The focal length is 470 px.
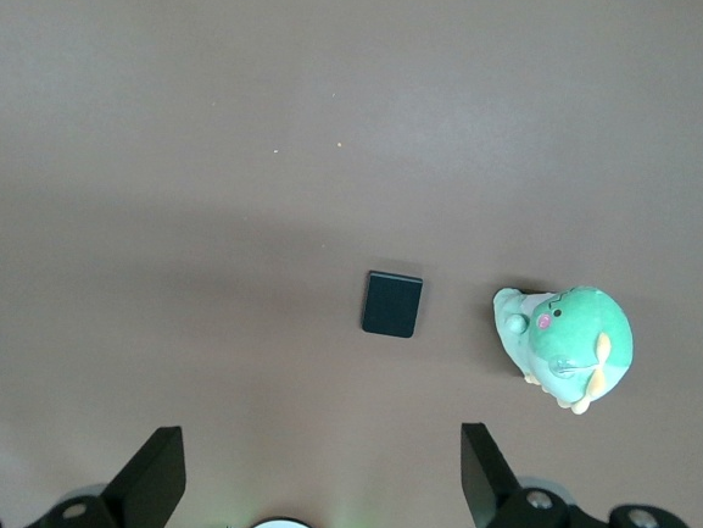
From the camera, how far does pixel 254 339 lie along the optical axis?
0.665 metres

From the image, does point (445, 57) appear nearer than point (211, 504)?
Yes

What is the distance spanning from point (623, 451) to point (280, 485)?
507 millimetres

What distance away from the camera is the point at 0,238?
0.647 m

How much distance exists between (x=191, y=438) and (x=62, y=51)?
1.822ft

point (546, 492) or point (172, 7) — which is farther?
point (172, 7)

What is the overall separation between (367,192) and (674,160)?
39.5 centimetres

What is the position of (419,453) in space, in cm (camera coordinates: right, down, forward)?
(10.0, 27.7, 69.1)

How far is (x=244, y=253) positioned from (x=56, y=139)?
0.939 ft

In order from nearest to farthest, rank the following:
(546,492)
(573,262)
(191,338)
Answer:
(546,492) < (573,262) < (191,338)

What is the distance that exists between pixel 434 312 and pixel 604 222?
25.3 cm

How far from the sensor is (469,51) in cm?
57.8

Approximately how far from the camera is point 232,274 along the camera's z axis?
2.123 ft

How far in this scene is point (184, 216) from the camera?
24.92 inches

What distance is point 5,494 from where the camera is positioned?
732 mm

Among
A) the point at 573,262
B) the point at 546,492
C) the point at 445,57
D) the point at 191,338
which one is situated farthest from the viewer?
the point at 191,338

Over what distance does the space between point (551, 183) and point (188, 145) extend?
0.474 m

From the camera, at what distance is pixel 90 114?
1.999 feet

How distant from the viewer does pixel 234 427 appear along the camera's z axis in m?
0.693

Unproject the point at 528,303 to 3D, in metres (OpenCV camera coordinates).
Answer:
(0.213, 0.047, 0.567)

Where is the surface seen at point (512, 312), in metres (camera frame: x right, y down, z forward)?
(0.195, 0.059, 0.570)

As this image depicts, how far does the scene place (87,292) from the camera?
0.659 m
